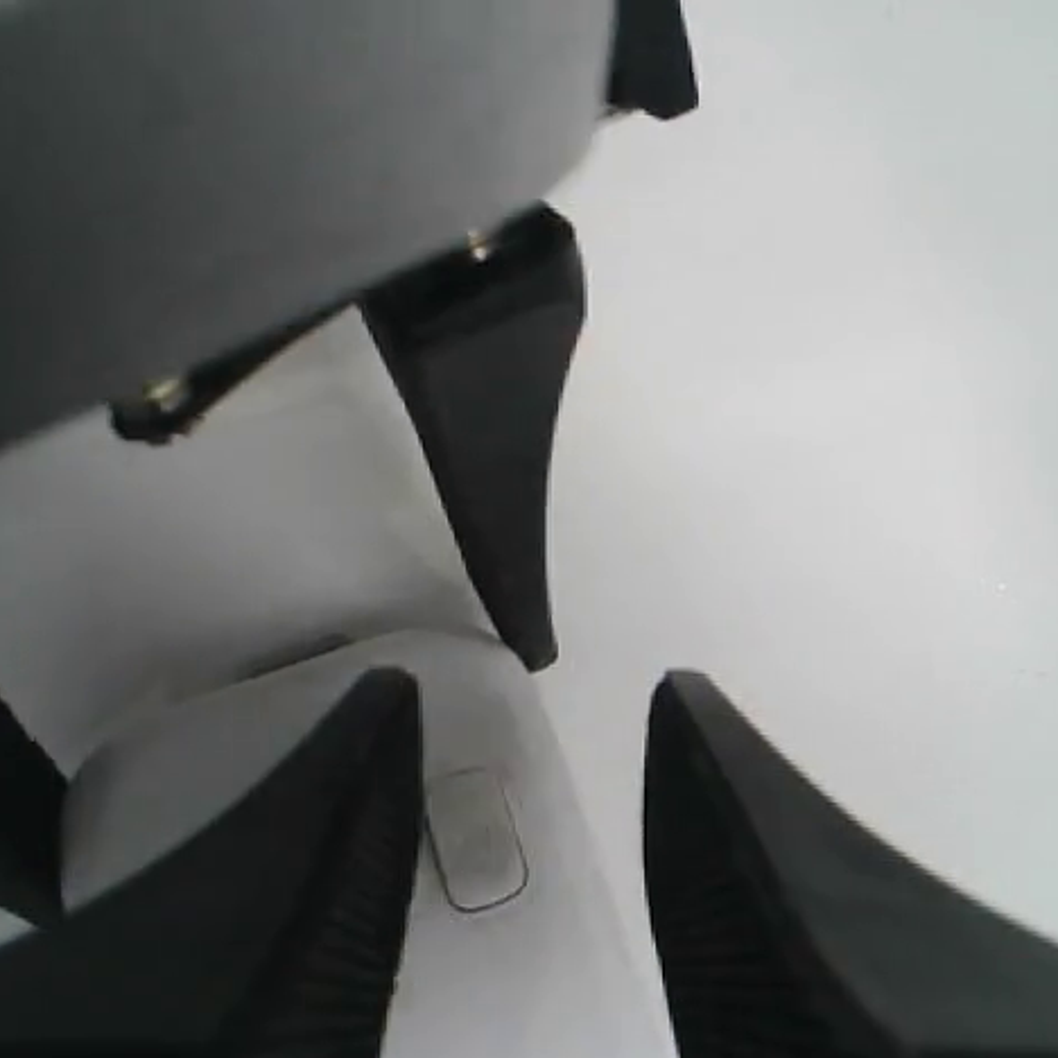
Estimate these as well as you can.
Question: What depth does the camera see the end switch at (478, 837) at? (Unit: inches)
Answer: 6.1in.

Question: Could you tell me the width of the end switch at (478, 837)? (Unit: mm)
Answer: 12mm.

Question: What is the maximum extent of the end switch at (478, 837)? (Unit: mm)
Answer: 18mm.

